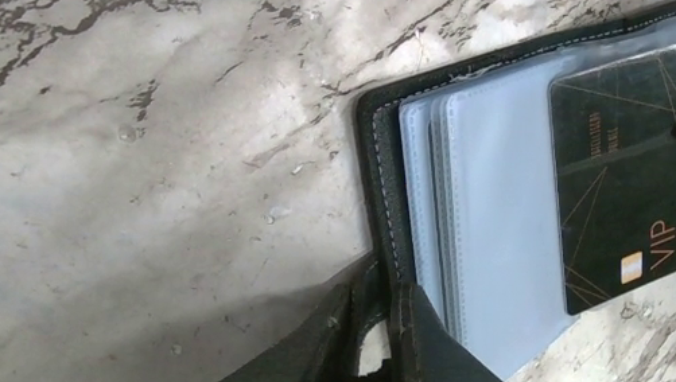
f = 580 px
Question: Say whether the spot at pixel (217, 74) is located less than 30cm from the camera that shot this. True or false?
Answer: true

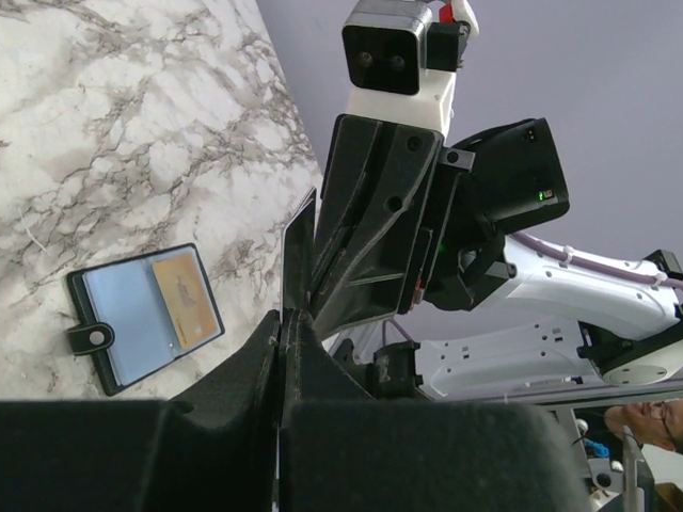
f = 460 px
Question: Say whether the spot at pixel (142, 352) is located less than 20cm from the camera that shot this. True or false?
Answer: false

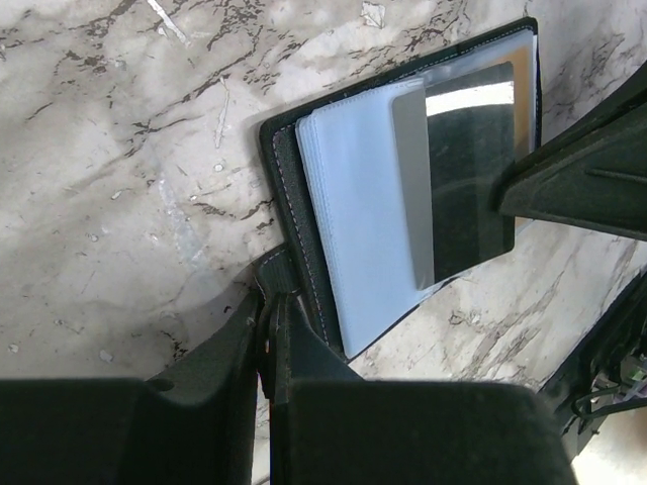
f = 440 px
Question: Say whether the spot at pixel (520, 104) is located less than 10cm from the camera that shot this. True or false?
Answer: false

